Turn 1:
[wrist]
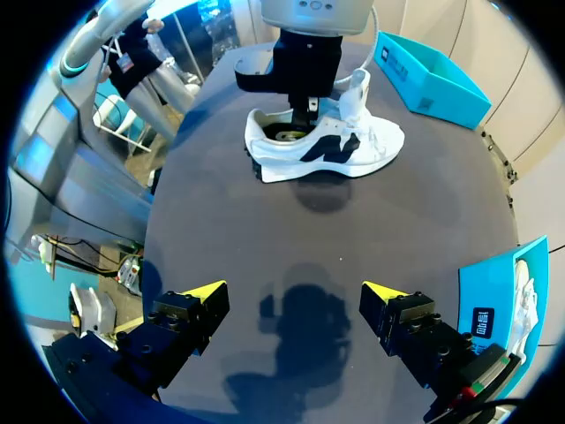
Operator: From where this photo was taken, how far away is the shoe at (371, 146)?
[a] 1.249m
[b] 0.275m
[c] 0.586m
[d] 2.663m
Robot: [b] 0.275m
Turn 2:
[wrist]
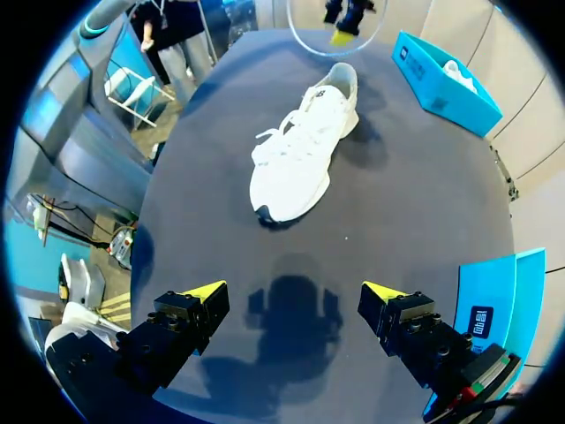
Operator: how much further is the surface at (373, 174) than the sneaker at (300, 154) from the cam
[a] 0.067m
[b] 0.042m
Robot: [a] 0.067m
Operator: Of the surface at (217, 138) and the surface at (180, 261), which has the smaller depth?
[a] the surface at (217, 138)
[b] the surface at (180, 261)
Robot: [b] the surface at (180, 261)
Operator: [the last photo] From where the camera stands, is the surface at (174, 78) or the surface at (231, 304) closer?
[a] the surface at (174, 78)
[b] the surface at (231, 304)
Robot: [b] the surface at (231, 304)
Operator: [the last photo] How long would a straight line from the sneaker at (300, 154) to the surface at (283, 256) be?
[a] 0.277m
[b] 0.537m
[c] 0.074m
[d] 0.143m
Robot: [d] 0.143m
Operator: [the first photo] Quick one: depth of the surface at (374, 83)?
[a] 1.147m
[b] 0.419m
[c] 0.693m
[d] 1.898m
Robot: [b] 0.419m
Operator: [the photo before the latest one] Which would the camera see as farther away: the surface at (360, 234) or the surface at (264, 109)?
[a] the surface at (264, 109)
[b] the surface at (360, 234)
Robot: [a] the surface at (264, 109)
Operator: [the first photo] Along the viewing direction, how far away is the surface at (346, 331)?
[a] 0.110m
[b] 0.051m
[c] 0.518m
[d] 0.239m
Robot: [d] 0.239m
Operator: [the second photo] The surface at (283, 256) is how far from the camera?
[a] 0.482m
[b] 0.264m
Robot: [b] 0.264m
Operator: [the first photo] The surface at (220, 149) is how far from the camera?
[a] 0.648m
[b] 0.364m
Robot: [b] 0.364m
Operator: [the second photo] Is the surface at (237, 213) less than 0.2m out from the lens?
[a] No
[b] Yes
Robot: [a] No
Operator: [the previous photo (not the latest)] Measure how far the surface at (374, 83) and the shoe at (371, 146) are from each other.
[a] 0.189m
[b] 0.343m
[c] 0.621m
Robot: [b] 0.343m
